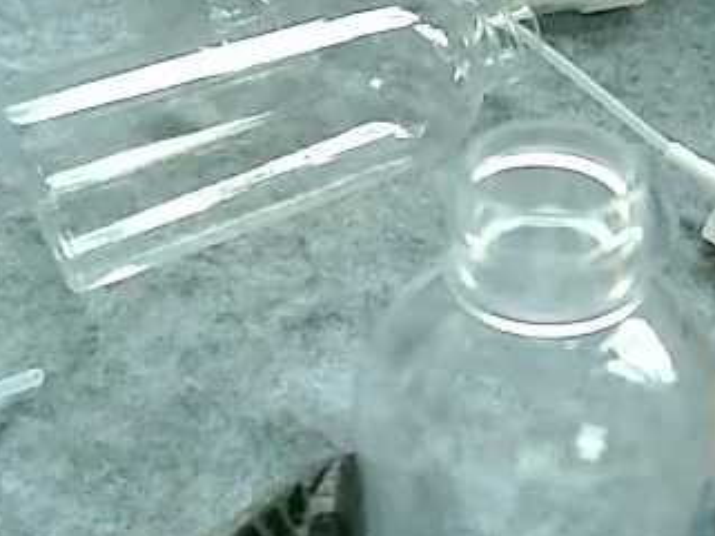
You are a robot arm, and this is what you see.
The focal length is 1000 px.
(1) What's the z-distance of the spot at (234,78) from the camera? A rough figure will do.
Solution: 202 mm
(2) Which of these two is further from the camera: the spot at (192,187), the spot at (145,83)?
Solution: the spot at (192,187)
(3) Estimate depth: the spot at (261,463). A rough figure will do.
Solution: 194 mm
